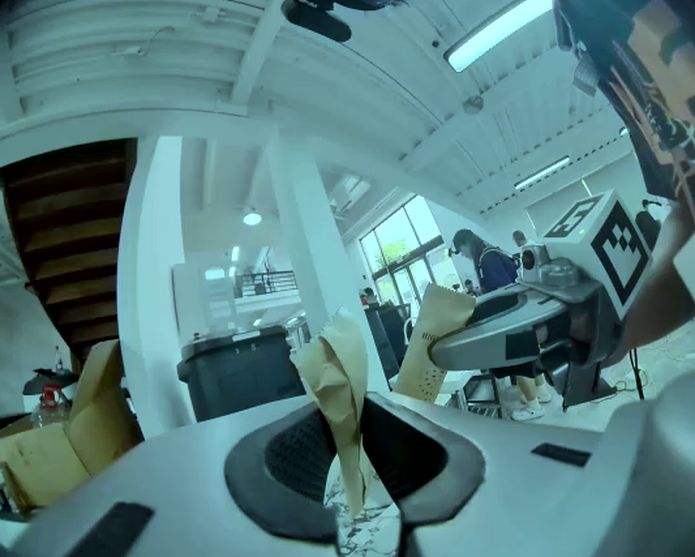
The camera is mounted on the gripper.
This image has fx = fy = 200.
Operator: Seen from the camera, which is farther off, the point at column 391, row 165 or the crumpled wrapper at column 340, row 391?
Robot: point at column 391, row 165
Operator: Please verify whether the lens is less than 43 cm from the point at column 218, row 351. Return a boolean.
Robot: False
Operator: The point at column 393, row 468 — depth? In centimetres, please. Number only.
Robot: 6.7
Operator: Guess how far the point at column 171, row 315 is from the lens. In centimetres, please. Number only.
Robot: 121.1
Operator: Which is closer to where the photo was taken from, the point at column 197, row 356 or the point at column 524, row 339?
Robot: point at column 524, row 339
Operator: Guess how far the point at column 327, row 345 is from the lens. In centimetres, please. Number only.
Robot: 8.8
